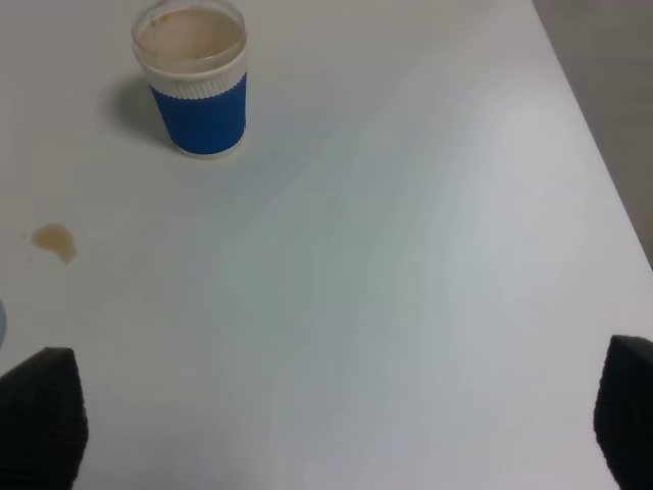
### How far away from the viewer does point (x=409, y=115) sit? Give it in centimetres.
Point (x=409, y=115) sits about 49.7 centimetres away.

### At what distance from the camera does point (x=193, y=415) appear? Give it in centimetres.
About 33.9 centimetres from the camera.

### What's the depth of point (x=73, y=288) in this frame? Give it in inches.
15.3 inches.

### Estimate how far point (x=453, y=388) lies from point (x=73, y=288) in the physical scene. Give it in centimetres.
Estimated: 24.0 centimetres.

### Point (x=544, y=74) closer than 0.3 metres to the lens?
no

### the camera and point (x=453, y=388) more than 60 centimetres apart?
no

